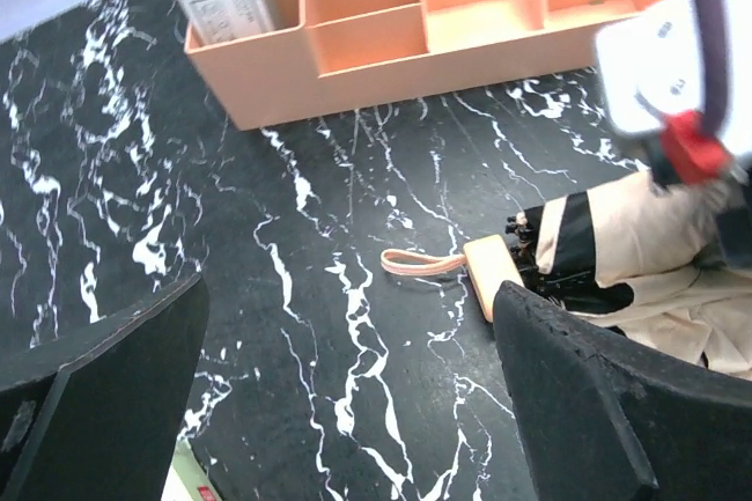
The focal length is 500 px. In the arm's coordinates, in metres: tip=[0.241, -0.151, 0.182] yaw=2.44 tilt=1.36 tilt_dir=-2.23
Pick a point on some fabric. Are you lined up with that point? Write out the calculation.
Fabric: pixel (715, 316)
Where the gripper would land if lowered vertically: (406, 386)
Offset right in the image ~ 0.173 m
Offset up in the image ~ 0.028 m
Image right, in the arm's axes = (cos(yaw), sin(yaw)) = (cos(2.44), sin(2.44)) = (-0.764, 0.645)
Image up, in the arm's axes = (-sin(yaw), cos(yaw)) = (-0.645, -0.764)
Move = offset right * image right + offset up * image up = 0.173 * (-0.764, 0.645) + 0.028 * (-0.645, -0.764) = (-0.150, 0.090) m
New position = tip + move = (0.241, -0.151) + (-0.150, 0.090) = (0.091, -0.061) m
Length of the move = sqrt((-0.150)**2 + 0.090**2) = 0.175 m
Lined up (within 0.02 m)? 0.175 >= 0.02, so no
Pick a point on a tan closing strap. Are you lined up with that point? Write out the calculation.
Tan closing strap: pixel (402, 263)
Where the gripper would land if lowered vertically: (406, 386)
Offset right in the image ~ 0.002 m
Offset up in the image ~ 0.079 m
Image right, in the arm's axes = (cos(yaw), sin(yaw)) = (cos(2.44), sin(2.44)) = (-0.764, 0.645)
Image up, in the arm's axes = (-sin(yaw), cos(yaw)) = (-0.645, -0.764)
Move = offset right * image right + offset up * image up = 0.002 * (-0.764, 0.645) + 0.079 * (-0.645, -0.764) = (-0.052, -0.059) m
New position = tip + move = (0.241, -0.151) + (-0.052, -0.059) = (0.189, -0.210) m
Length of the move = sqrt((-0.052)**2 + (-0.059)**2) = 0.079 m
Lined up (within 0.02 m)? 0.079 >= 0.02, so no
